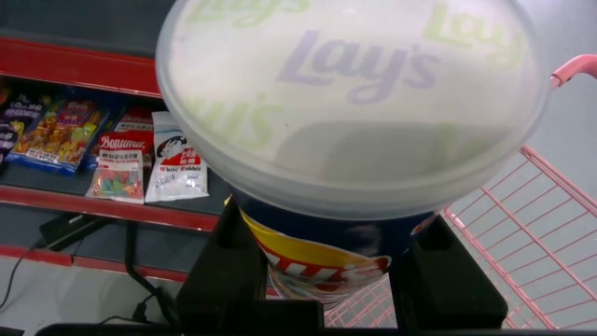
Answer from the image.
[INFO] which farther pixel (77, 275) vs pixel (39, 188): Pixel (77, 275).
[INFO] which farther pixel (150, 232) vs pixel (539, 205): Pixel (539, 205).
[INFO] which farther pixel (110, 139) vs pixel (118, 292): Pixel (118, 292).
